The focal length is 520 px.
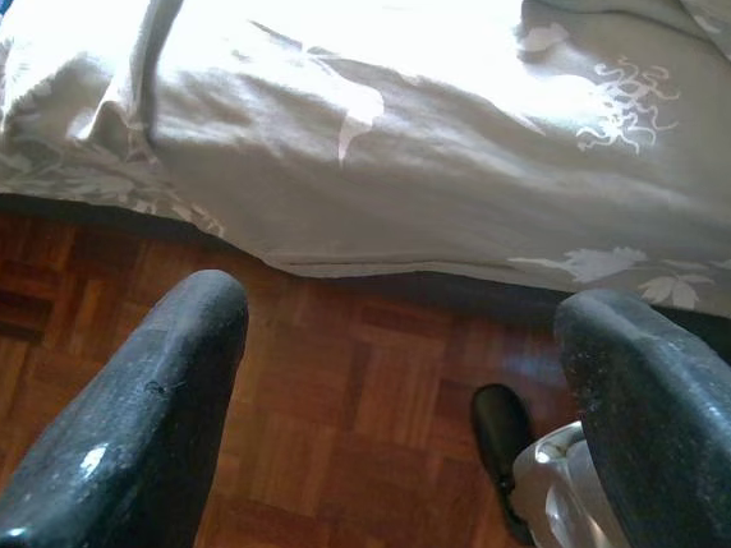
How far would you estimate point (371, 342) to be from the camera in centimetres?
72.9

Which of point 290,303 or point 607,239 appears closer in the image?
point 607,239

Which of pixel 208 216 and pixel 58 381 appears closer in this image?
pixel 208 216

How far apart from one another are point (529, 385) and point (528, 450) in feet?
0.962

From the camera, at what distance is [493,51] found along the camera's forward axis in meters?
0.296

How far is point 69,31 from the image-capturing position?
0.354 metres

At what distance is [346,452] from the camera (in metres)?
0.712

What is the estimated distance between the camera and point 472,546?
2.186ft

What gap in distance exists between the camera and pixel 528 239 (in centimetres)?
34.4

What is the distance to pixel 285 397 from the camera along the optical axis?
2.421ft

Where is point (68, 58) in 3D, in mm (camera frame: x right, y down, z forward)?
(-206, -150, 353)

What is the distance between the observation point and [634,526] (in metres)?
0.074

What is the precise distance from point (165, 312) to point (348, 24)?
11.24 inches

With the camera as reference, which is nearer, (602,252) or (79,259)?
(602,252)

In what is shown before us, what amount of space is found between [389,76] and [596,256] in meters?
0.183

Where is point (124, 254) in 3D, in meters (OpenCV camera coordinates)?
(-0.388, -0.032, 0.825)

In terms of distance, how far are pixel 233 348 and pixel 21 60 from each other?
1.269 feet
